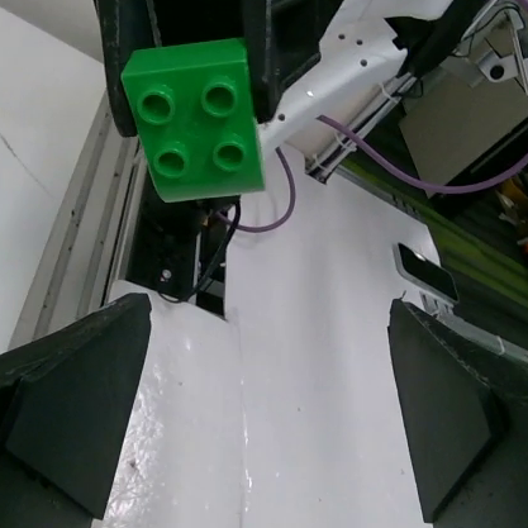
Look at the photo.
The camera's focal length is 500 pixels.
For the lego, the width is 30 mm.
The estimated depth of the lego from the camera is 125 mm.
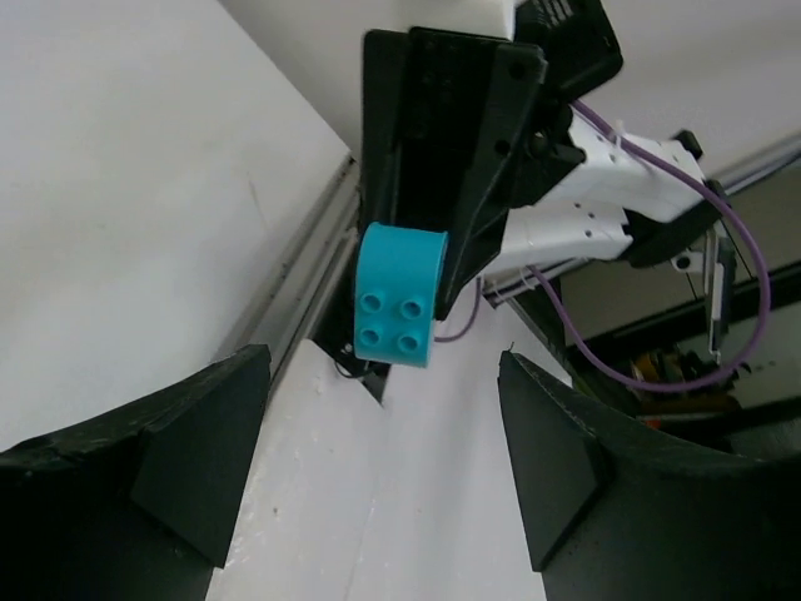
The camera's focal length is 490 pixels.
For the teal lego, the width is 31 mm.
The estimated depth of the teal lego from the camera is 192 mm.
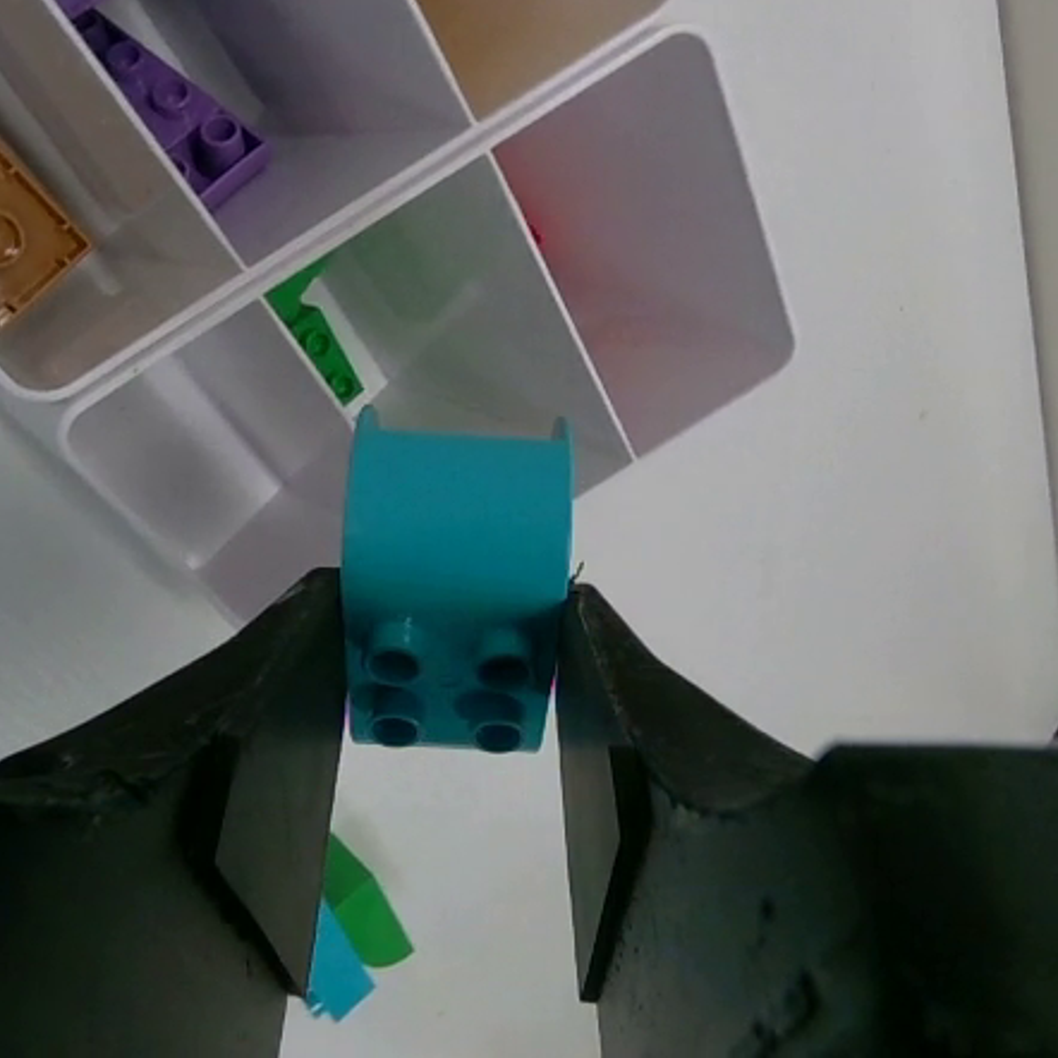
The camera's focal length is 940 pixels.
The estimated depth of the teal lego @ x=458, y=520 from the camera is 132 mm.
